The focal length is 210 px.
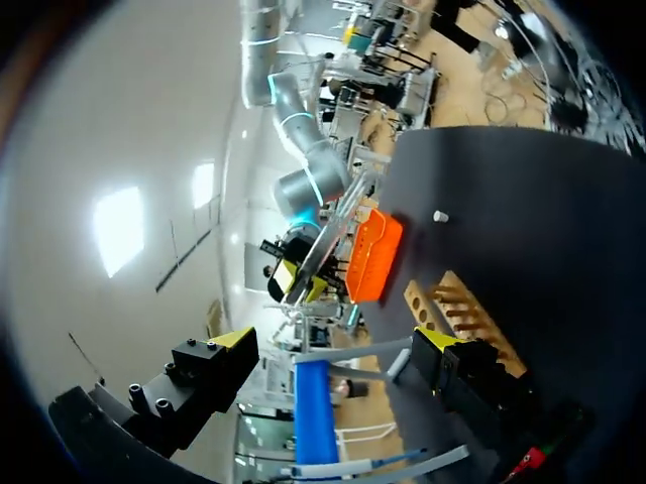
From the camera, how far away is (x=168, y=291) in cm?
207.5

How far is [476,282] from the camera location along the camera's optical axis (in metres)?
0.296

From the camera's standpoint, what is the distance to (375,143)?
10.879 ft

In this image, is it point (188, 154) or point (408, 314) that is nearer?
point (408, 314)

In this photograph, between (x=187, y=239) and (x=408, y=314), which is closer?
(x=408, y=314)

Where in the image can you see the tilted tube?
[333, 228]

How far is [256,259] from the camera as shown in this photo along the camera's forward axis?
5824 millimetres

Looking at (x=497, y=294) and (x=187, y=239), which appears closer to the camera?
(x=497, y=294)

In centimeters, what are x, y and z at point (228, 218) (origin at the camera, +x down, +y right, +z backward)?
(-70.1, -213.3, -397.4)

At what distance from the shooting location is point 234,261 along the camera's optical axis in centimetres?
483.3

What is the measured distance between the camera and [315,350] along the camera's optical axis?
119.40 inches

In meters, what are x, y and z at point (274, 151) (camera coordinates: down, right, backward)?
(-2.460, -1.439, -4.674)

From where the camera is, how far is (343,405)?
9.886 ft

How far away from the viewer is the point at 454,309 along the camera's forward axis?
0.325 meters

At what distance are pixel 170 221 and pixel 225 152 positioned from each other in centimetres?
181.2

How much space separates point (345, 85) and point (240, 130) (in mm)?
2163

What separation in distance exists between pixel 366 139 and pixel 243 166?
9.020ft

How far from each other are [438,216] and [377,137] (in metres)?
3.519
